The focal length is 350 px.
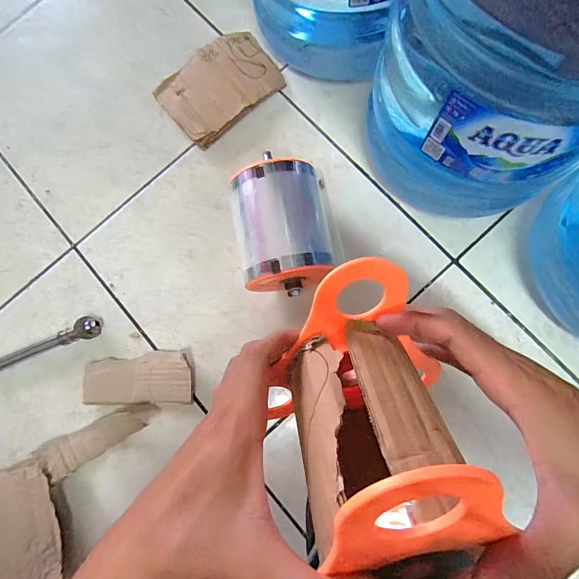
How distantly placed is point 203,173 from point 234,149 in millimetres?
62

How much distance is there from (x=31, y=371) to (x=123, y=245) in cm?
22.5

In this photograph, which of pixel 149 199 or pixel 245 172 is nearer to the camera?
pixel 245 172

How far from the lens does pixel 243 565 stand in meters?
0.150

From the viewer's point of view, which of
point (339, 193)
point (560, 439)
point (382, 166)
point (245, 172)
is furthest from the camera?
point (339, 193)

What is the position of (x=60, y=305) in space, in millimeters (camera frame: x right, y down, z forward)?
(-340, 24, 522)

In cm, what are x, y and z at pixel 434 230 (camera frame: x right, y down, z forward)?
(21.4, -8.6, 51.9)

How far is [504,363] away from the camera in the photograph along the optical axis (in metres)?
0.184

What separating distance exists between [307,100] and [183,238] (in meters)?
0.292

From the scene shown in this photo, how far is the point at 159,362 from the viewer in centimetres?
49.7

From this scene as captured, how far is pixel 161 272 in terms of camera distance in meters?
0.524

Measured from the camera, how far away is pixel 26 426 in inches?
20.09

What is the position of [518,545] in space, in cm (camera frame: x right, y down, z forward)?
(9.1, 10.2, 14.0)

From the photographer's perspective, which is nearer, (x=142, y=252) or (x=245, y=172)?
(x=245, y=172)

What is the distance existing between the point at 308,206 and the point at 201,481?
33.7 centimetres

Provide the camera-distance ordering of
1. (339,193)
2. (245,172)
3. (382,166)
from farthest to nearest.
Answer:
(339,193)
(382,166)
(245,172)

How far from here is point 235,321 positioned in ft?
1.694

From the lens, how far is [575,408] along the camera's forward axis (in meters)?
0.173

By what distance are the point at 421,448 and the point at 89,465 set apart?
496mm

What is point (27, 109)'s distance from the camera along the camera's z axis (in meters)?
0.581

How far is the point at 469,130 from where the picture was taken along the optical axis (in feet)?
1.046

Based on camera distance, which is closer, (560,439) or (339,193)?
(560,439)

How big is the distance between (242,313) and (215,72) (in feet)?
1.256
